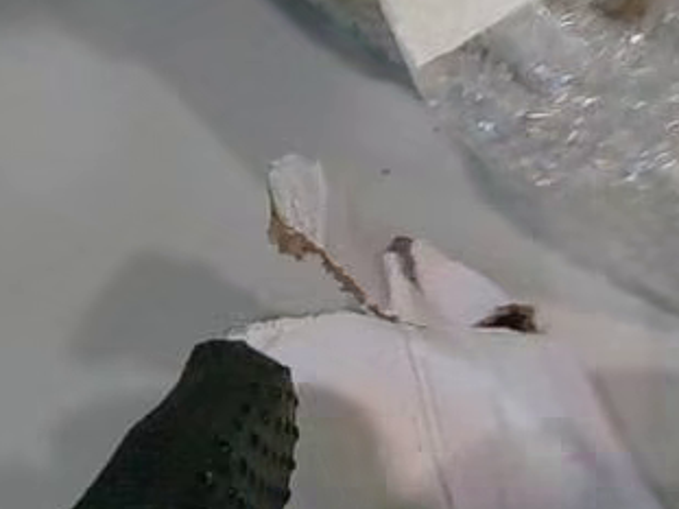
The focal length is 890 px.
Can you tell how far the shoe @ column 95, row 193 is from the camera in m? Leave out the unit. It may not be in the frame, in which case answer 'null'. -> null
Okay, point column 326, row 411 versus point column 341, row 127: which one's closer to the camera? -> point column 326, row 411
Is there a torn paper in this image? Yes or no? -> Yes.
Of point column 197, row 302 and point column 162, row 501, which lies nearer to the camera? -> point column 162, row 501
